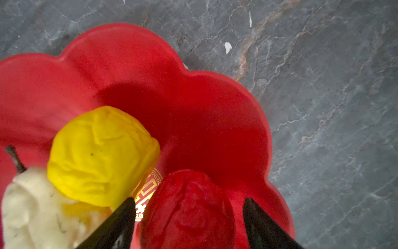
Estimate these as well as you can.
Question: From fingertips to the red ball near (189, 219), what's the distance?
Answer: 1.5 centimetres

